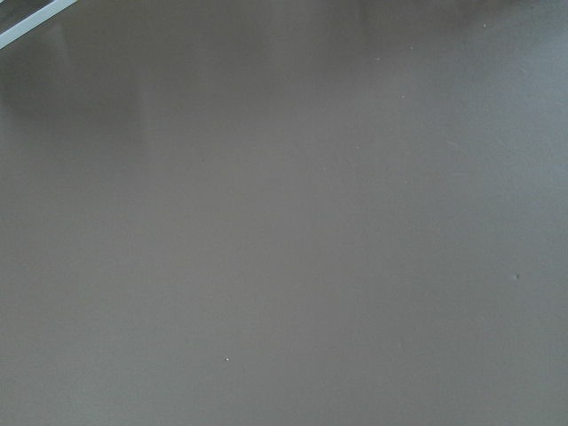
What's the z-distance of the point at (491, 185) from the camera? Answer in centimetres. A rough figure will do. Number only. 37
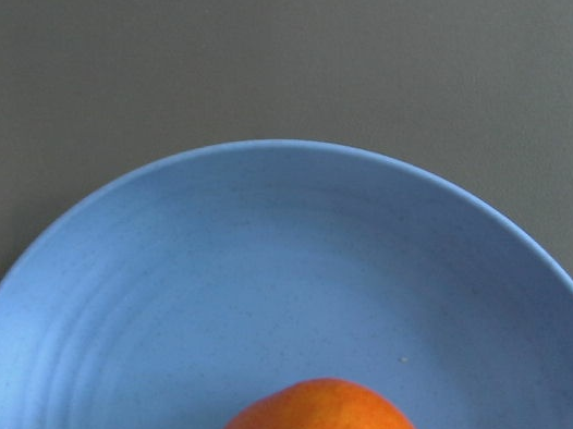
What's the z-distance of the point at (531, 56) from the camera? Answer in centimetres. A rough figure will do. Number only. 18
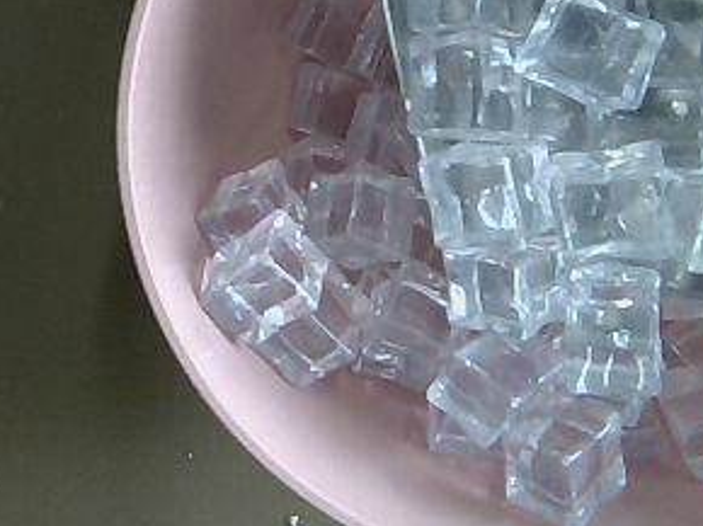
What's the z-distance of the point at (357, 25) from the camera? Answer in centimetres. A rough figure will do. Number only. 31
